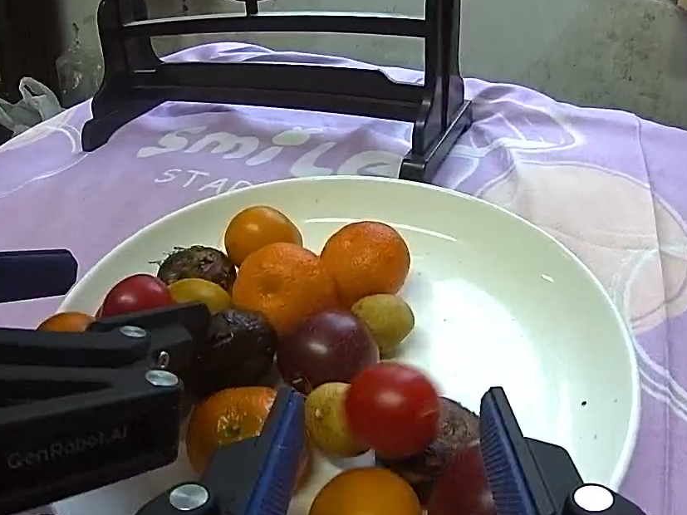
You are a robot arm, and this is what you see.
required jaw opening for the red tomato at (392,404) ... 1.2 in
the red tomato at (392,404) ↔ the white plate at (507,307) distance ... 4.7 in
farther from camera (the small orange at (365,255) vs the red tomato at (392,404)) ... the small orange
